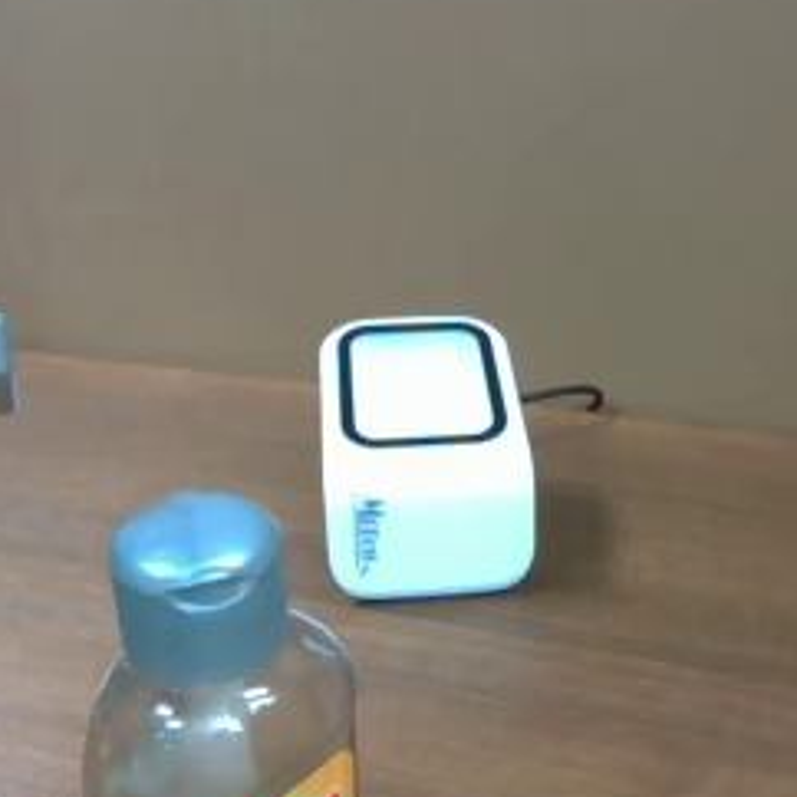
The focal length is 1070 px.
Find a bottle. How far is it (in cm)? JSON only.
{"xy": [219, 752], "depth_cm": 19.8}
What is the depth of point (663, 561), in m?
0.50
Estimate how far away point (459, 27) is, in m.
0.58
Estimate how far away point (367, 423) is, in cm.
46.8
